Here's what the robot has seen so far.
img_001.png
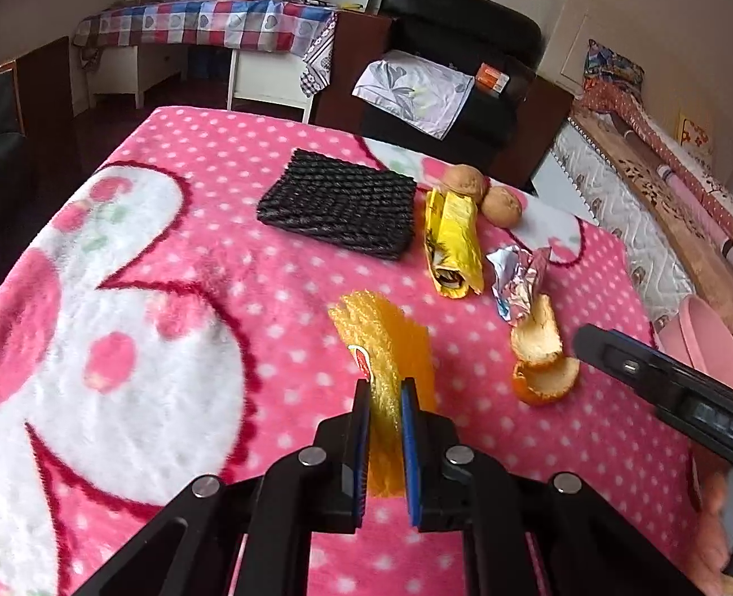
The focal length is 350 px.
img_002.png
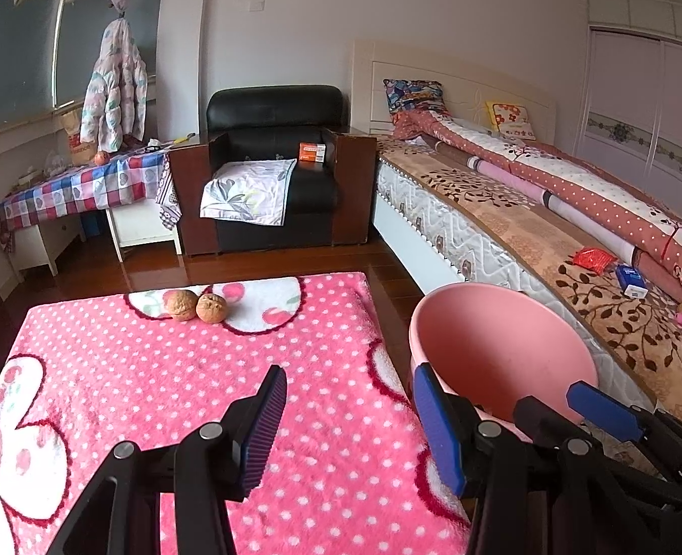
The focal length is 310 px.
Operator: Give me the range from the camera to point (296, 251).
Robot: About 147.6 cm
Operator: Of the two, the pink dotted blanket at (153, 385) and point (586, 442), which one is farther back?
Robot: The pink dotted blanket at (153, 385)
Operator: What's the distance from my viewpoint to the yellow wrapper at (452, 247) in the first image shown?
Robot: About 20.8 cm
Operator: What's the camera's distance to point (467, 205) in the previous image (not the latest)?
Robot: About 24.2 cm
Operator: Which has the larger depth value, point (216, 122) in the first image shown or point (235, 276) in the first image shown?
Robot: Point (216, 122) in the first image shown
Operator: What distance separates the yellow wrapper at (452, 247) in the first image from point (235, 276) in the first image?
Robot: About 12.9 cm
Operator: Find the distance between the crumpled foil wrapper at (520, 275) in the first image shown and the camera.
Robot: About 20.8 cm
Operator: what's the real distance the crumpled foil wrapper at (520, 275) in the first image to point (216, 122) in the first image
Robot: About 28.1 cm
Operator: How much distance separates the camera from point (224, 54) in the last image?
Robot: About 145.1 cm
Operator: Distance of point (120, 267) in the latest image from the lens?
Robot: About 132.7 cm
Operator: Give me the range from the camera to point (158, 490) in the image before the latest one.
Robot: About 10.6 cm
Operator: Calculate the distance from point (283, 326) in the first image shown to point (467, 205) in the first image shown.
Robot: About 15.9 cm
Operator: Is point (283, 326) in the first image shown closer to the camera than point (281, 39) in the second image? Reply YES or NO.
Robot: YES
